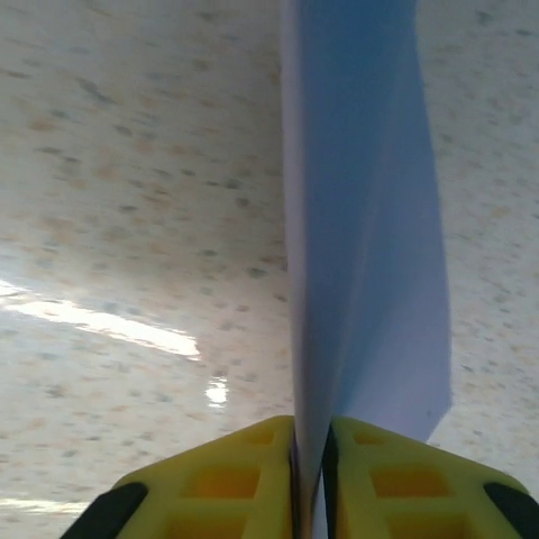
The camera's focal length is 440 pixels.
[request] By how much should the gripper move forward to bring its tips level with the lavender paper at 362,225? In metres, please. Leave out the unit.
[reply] 0.06
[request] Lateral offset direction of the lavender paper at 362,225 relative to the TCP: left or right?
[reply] right
